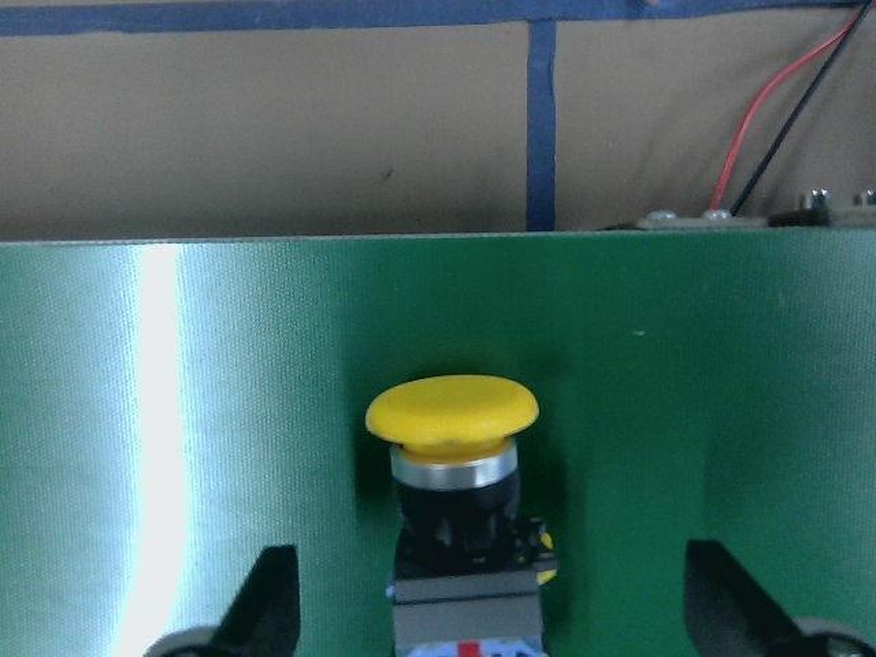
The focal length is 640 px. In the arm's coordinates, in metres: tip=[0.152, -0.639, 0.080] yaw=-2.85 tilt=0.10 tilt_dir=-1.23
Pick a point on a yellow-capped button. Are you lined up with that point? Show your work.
Yellow-capped button: pixel (452, 418)
Spot straight below the gripper: (487, 557)
Gap right in the image ≈ -0.009 m
Gap up in the image ≈ 0.037 m
Image right, in the arm's axes = (cos(yaw), sin(yaw)) = (cos(-2.85), sin(-2.85)) = (-0.958, -0.287)
Image up, in the arm's axes = (-sin(yaw), cos(yaw)) = (0.287, -0.958)
Move = gap right × image right + gap up × image up = -0.009 × (-0.958, -0.287) + 0.037 × (0.287, -0.958) = (0.019, -0.033) m
Goal = tip + move = (0.152, -0.639) + (0.019, -0.033) = (0.171, -0.672) m
Distance to move = √(0.019² + (-0.033)²) = 0.038 m
Lined up (within 0.02 m)? 0.038 ≥ 0.02, so no
